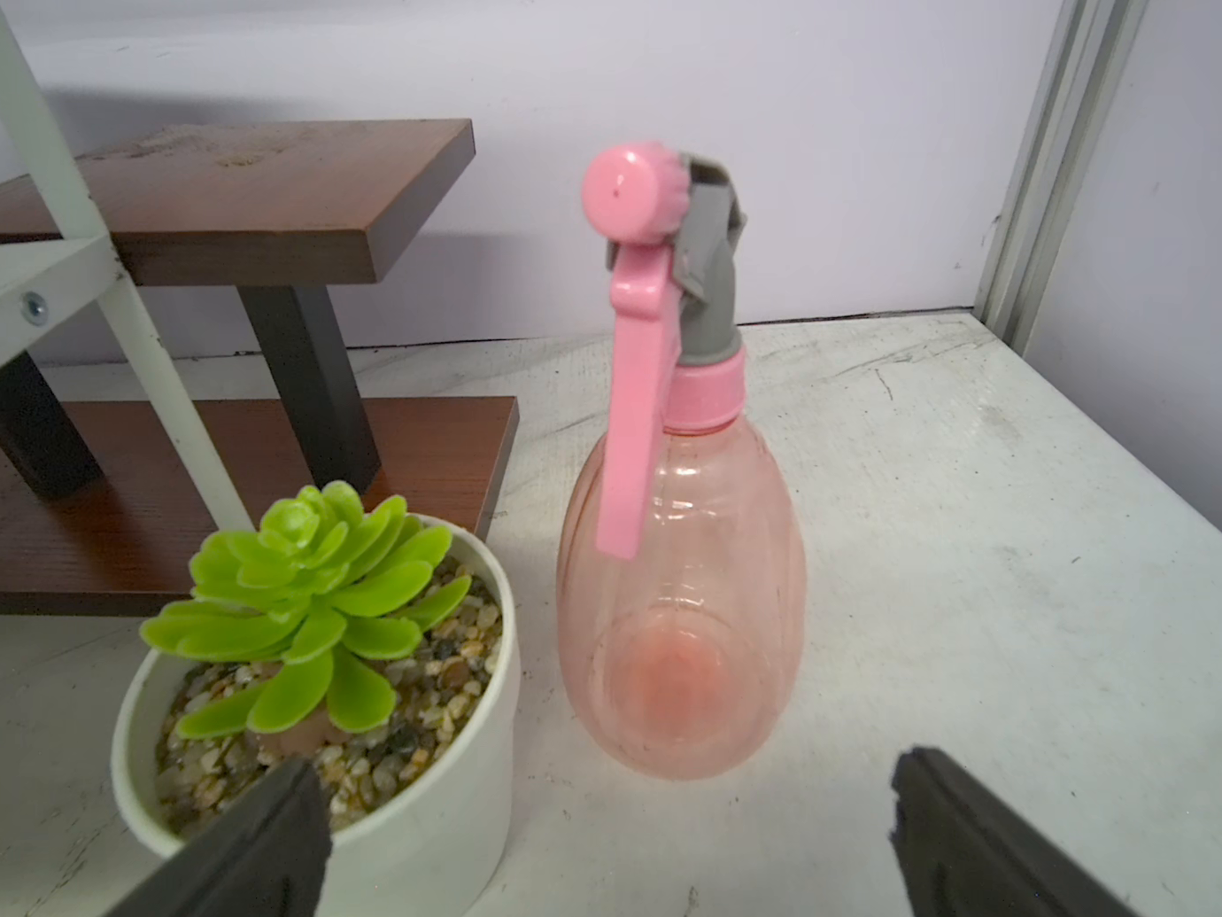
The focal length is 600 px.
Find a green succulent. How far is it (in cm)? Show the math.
Position in the image: (305, 592)
Edges: (266, 513), (355, 732)
Span in pixels = sqrt((355 - 266)**2 + (732 - 513)**2) = 236 px
Real span ~ 4.9 cm
Distance from the camera = focal length * real span / span in pixels = 600 * 4.9 / 236 = 12.5 cm
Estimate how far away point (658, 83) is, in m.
0.378
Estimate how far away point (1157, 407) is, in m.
0.352
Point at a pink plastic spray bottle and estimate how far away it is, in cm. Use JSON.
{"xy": [683, 551], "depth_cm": 16.0}
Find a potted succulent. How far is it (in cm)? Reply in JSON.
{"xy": [376, 625], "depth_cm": 13.6}
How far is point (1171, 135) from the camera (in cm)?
33.4
